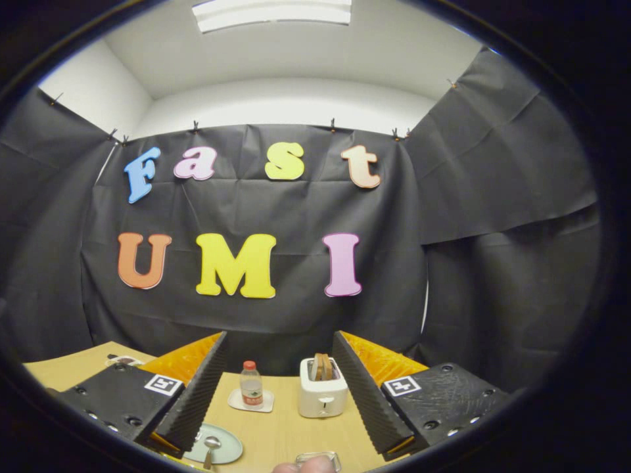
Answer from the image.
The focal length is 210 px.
Question: Work out which of the surface at (190, 291) and the surface at (401, 233) is closer to the camera.
Answer: surface at (190, 291)

Question: Depth reading at the surface at (177, 177) (cm)? Digits only.
Answer: 82.4

Question: Quick one: depth of the surface at (209, 328) (cm)? Digits only.
Answer: 71.1

